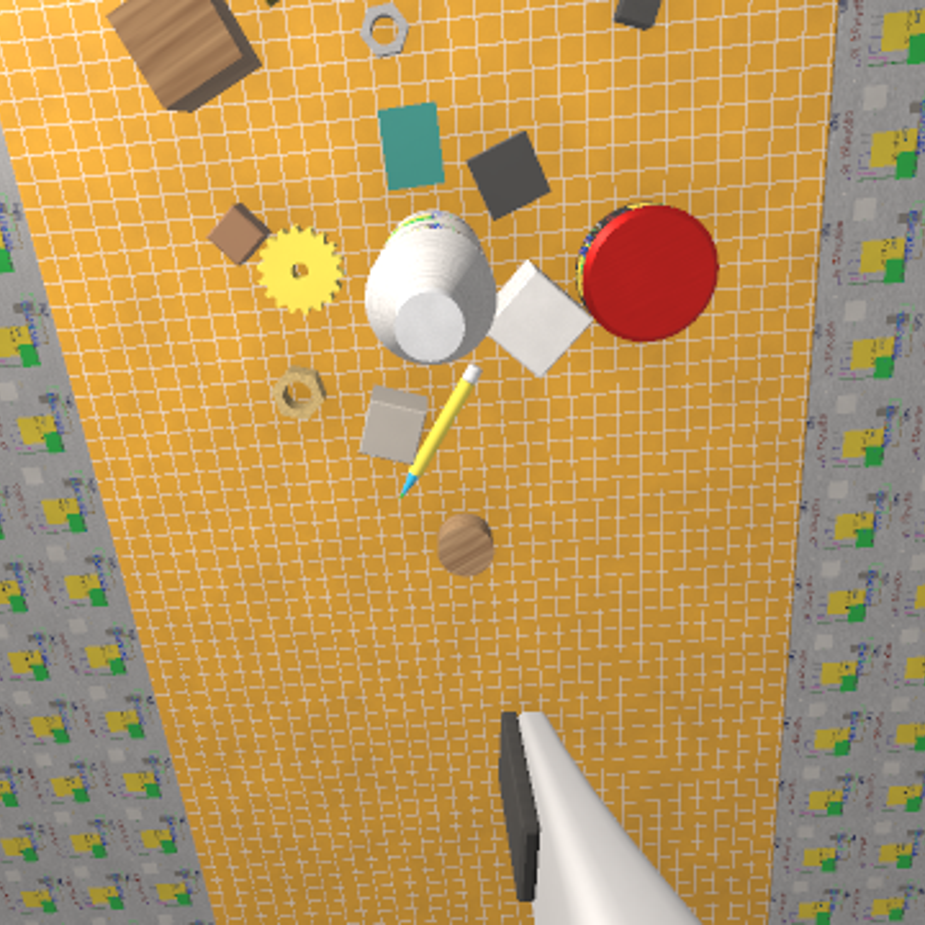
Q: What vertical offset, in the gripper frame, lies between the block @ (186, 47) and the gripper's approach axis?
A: Up 12.7 centimetres
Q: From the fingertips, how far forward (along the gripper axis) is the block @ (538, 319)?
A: About 41.7 centimetres
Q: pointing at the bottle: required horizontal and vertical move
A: Right 3.1 centimetres; up 0.9 centimetres
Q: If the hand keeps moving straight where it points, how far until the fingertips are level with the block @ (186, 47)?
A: About 41.8 centimetres
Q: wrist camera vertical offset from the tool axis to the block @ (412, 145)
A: Up 7.7 centimetres
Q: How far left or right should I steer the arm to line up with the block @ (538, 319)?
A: Right 10.2 centimetres
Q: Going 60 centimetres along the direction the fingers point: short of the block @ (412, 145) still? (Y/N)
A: N
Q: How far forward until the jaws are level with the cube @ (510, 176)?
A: About 42.8 centimetres
